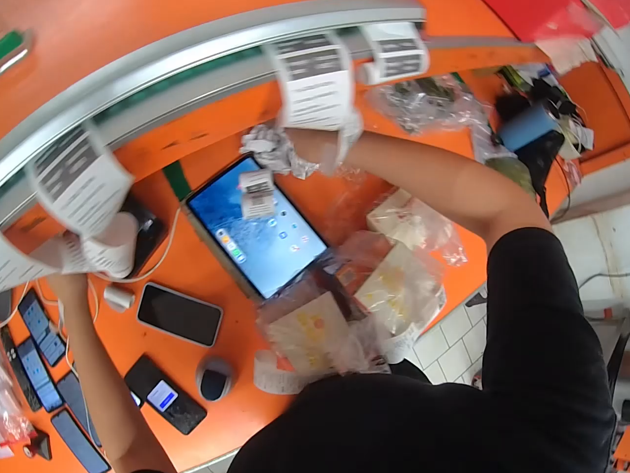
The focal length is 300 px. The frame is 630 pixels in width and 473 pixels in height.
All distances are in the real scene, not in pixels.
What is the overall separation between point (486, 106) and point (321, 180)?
51.0 cm

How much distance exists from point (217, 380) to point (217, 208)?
30.9 cm

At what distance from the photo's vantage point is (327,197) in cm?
60.4

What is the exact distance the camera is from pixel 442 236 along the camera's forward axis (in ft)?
1.911

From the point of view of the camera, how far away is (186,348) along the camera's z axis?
49.3 cm

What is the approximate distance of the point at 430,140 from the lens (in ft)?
2.239

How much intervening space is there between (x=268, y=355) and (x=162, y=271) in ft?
0.819

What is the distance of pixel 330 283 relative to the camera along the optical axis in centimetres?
46.9

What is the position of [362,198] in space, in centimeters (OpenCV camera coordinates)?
(9.5, -7.7, 59.7)

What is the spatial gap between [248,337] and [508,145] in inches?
33.42

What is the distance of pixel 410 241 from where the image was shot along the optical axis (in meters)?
0.555

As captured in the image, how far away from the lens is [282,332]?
16.83 inches

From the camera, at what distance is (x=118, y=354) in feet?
1.458

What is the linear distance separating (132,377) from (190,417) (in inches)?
5.23

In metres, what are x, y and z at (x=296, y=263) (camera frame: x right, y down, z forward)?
(-0.033, 0.049, 0.555)

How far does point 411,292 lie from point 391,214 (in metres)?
0.188

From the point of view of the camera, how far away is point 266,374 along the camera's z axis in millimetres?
425

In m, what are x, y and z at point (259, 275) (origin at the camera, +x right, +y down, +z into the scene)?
(-0.101, 0.070, 0.538)
